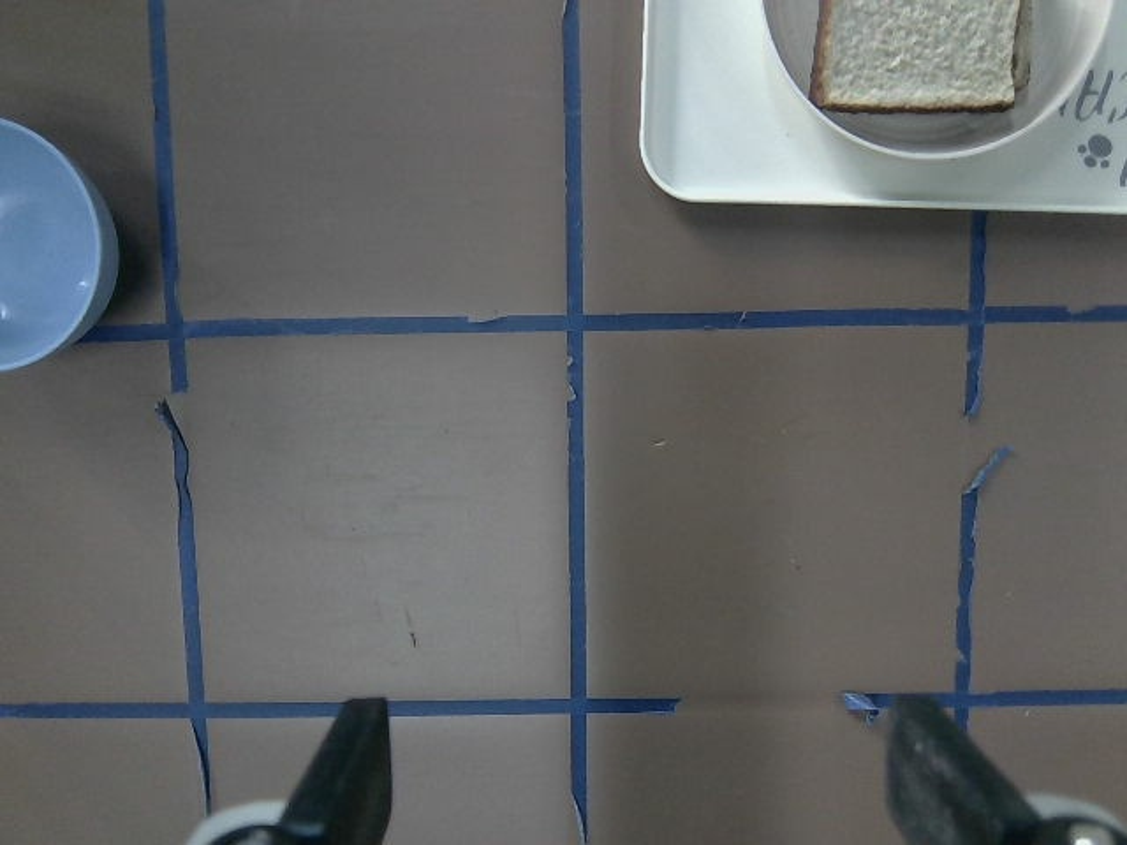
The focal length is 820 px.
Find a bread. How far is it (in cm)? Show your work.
Pixel: (886, 53)
Opposite edges: (816, 56), (1027, 56)
Size in pixels = 1027 - 816 = 211 px
Physical size ≈ 11.7 cm
Distance from the camera = focal length * physical size / size in pixels = 820 * 11.7 / 211 = 45.5 cm
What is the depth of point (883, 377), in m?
0.49
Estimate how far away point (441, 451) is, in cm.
50.0
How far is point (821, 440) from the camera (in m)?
0.49
